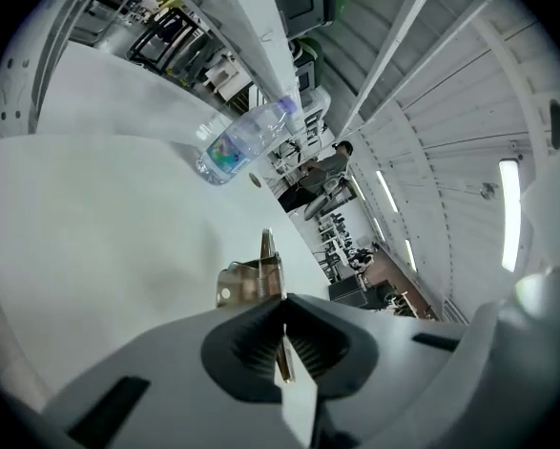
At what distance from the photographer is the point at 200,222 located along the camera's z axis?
0.180m

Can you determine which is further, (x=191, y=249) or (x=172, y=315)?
(x=191, y=249)

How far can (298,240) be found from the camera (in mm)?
497

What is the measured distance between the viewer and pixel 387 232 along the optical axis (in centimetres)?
437.8

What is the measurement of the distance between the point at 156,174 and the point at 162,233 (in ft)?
0.280

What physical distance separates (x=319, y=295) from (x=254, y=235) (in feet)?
0.924

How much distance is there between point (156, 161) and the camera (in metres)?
0.154

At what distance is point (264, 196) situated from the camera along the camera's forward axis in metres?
0.443

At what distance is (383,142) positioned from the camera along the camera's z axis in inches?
102.01

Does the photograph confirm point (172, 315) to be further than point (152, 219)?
No

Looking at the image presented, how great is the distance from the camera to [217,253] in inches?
6.99

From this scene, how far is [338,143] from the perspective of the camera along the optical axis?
1678 millimetres

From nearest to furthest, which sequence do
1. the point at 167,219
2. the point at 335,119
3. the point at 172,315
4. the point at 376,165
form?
the point at 172,315 < the point at 167,219 < the point at 335,119 < the point at 376,165

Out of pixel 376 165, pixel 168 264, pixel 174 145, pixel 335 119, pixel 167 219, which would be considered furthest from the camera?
pixel 376 165

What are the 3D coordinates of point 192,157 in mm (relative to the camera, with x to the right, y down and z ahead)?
(-160, -123, 227)

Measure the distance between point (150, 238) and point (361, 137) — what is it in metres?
4.736

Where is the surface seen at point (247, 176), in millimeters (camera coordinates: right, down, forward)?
(-95, -142, 406)

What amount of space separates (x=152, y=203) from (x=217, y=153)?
0.412 feet

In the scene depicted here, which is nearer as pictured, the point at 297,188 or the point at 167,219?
the point at 167,219

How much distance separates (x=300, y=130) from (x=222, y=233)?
2.179 feet

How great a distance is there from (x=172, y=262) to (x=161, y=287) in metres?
0.028

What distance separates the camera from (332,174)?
5.269 feet

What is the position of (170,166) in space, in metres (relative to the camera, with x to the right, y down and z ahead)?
(-0.160, -0.084, 0.173)
